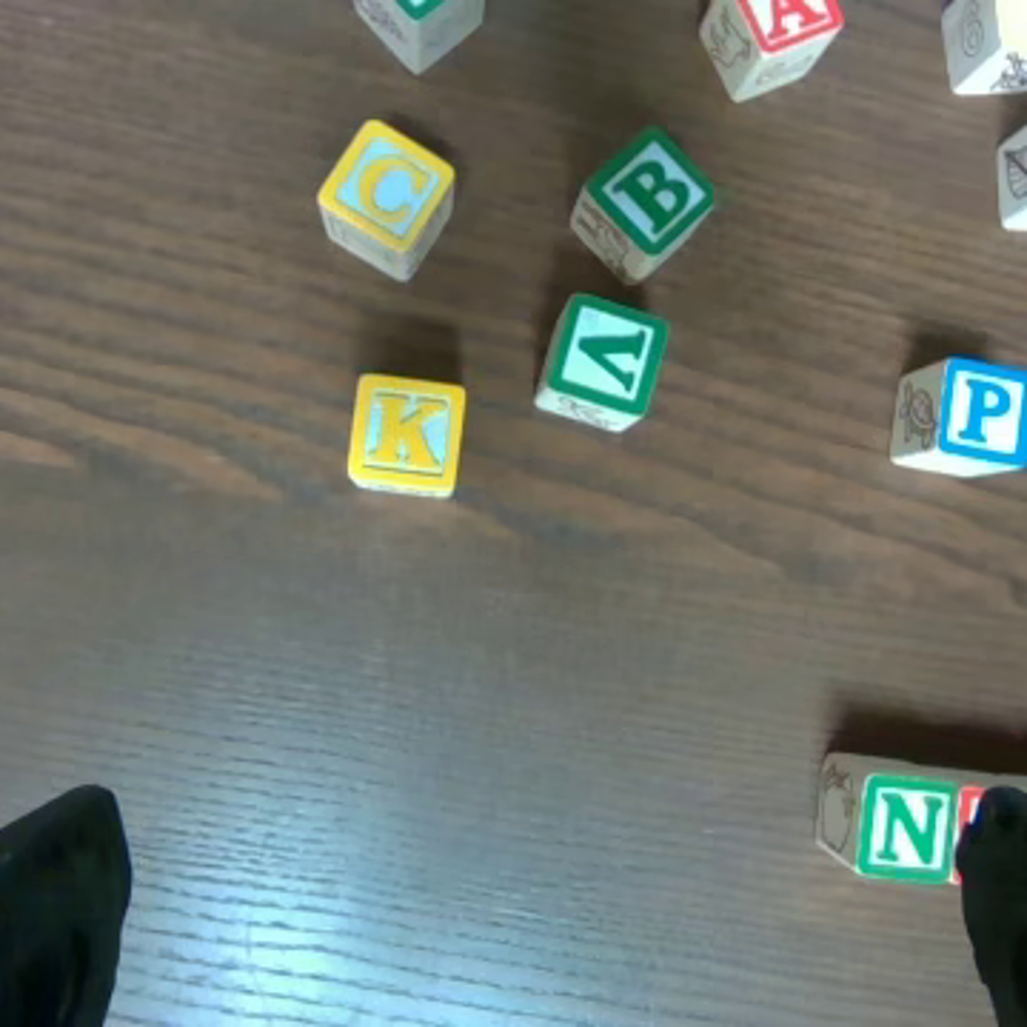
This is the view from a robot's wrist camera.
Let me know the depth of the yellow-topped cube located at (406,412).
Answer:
About 26.0 cm from the camera.
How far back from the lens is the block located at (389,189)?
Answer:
I'd say 26.3 cm.
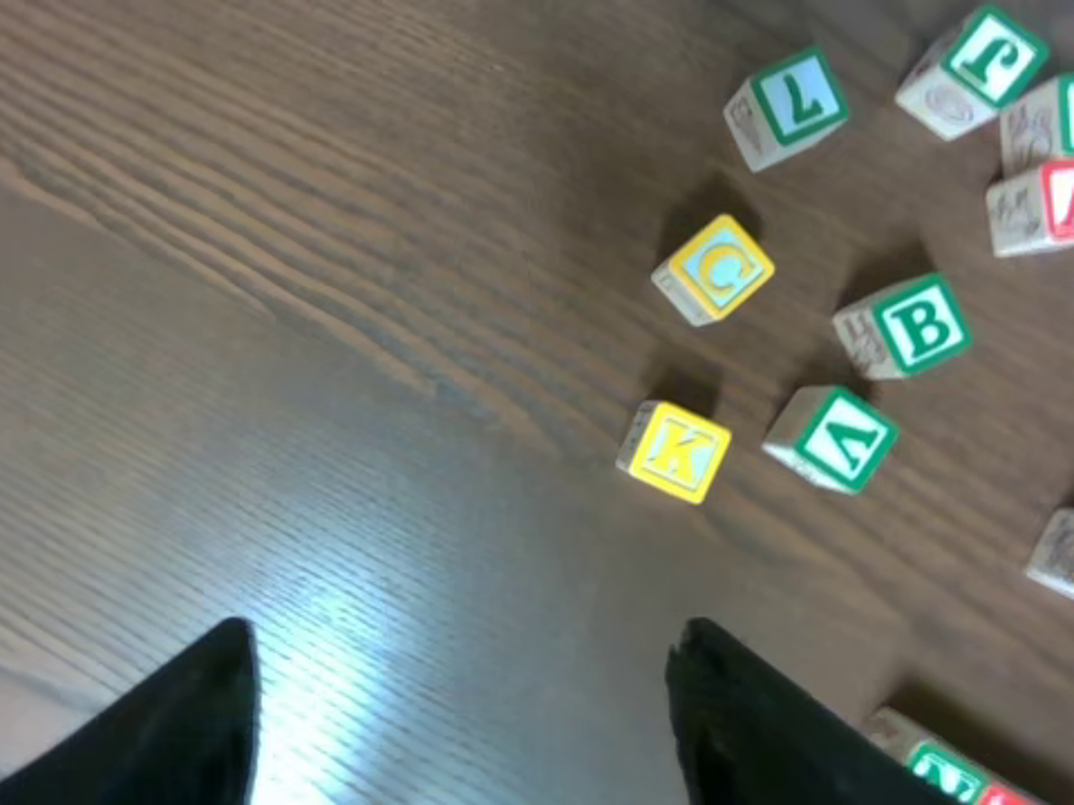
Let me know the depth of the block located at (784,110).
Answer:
About 26.9 cm from the camera.
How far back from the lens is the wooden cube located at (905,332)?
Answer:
I'd say 26.9 cm.
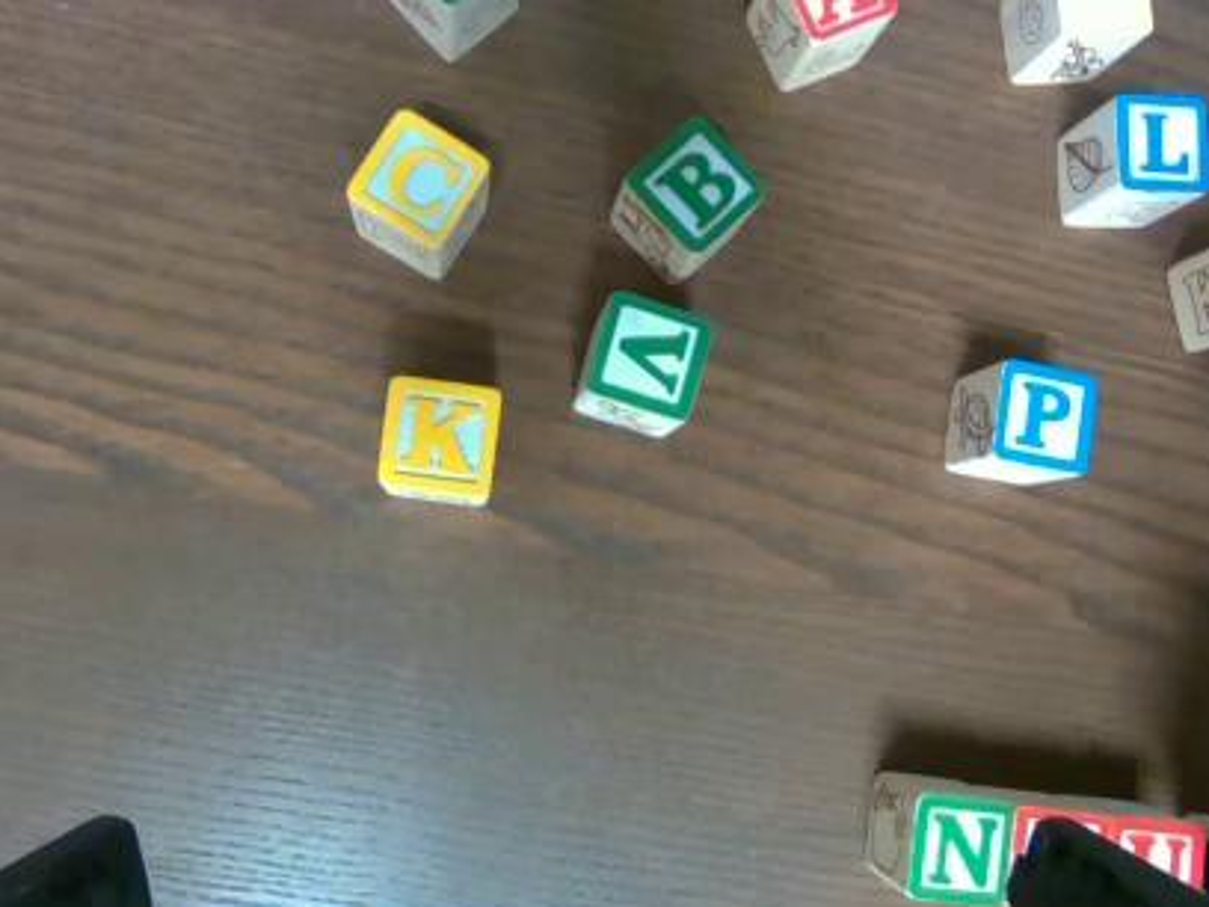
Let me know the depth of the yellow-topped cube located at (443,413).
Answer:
About 25.9 cm from the camera.
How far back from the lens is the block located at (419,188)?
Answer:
I'd say 26.2 cm.
